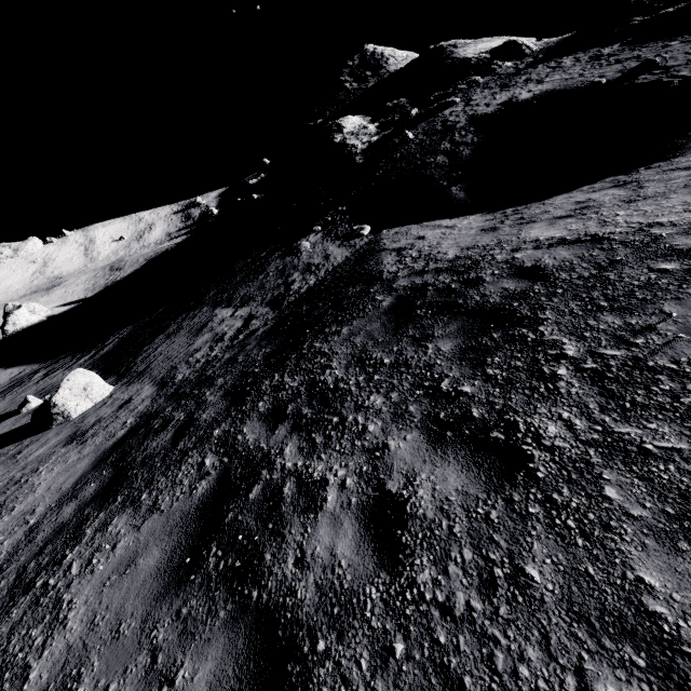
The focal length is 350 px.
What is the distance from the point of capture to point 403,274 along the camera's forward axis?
7285mm

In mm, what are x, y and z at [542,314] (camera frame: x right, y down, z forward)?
(2335, -365, 4094)

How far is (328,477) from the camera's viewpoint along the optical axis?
3.33m

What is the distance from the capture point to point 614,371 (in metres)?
2.99

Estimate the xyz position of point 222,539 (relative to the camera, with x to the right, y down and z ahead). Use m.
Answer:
(-1.15, 1.82, 3.25)

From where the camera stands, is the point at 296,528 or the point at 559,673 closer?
the point at 559,673

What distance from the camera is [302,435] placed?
4043 millimetres

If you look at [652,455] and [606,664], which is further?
[652,455]

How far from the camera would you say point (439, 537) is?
2432 mm

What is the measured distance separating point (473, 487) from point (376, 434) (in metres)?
1.14

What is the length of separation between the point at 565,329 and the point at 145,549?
4.95 m

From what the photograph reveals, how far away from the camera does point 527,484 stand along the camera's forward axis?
2480 mm

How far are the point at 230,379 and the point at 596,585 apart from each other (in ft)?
19.9

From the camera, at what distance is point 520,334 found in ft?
13.0

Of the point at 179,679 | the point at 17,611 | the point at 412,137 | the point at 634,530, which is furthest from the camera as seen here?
the point at 412,137

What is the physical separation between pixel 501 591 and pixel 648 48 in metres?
24.6

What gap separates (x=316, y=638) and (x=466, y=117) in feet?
74.7

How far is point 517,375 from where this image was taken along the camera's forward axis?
11.3 feet

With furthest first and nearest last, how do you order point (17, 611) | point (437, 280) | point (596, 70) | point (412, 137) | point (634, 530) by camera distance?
1. point (412, 137)
2. point (596, 70)
3. point (437, 280)
4. point (17, 611)
5. point (634, 530)

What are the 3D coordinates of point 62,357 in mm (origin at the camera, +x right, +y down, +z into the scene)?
(-18931, 829, 23078)

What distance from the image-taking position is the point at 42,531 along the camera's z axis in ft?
15.8

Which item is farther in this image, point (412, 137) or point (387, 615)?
point (412, 137)

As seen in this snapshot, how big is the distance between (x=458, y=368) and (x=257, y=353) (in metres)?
4.78
